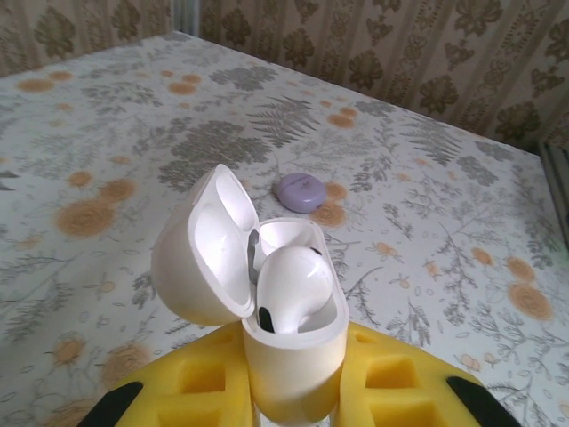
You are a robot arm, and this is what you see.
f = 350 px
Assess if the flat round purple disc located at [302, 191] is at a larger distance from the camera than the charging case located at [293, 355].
yes

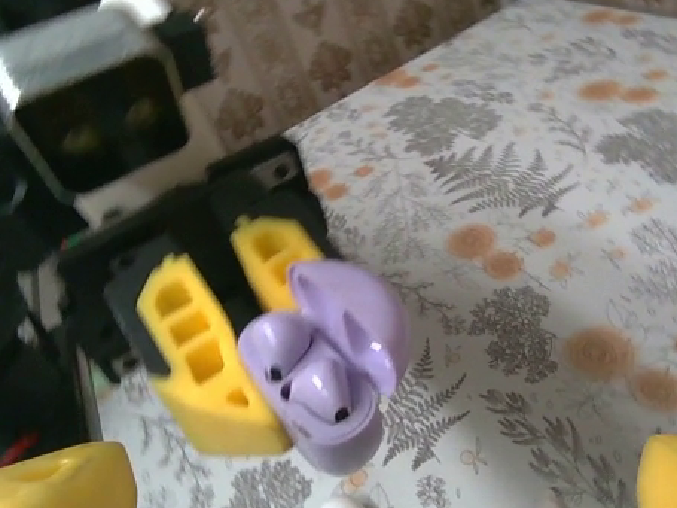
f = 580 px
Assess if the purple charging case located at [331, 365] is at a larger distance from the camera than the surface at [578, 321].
no

